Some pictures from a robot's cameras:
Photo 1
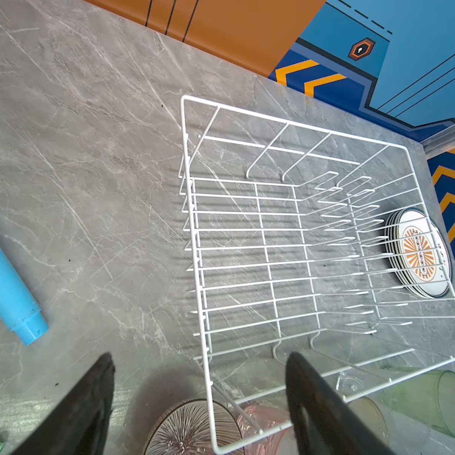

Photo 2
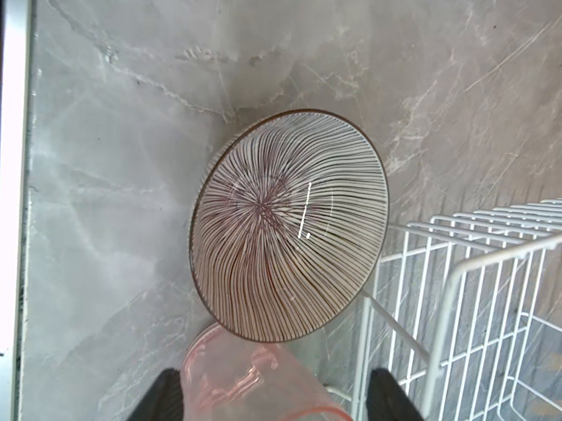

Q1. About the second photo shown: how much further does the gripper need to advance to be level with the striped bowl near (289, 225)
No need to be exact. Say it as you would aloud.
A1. One hundred thirty-five millimetres.

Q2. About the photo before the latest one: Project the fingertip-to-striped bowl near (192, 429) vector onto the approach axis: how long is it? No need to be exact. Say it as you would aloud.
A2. One hundred eleven millimetres.

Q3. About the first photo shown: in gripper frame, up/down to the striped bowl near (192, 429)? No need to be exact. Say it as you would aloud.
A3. Down: two hundred sixty-two millimetres.

